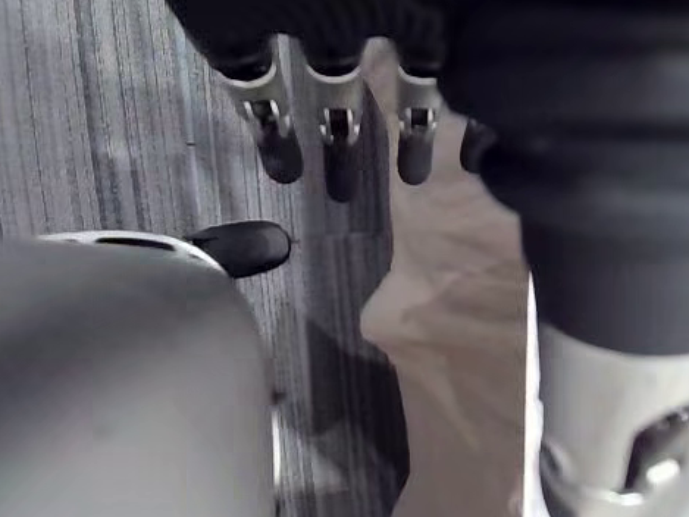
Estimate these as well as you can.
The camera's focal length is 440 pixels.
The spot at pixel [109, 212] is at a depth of 0.574 m.
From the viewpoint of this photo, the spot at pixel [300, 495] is 0.628 m away.
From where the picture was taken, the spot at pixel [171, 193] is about 0.588 m away.
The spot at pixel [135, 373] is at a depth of 0.100 m.
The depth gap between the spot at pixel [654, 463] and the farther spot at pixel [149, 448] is 0.029 m.
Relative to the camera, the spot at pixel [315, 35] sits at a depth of 0.081 m.
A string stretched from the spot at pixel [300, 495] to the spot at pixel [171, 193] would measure 0.440 m.
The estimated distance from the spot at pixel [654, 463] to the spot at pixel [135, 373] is 0.098 m.
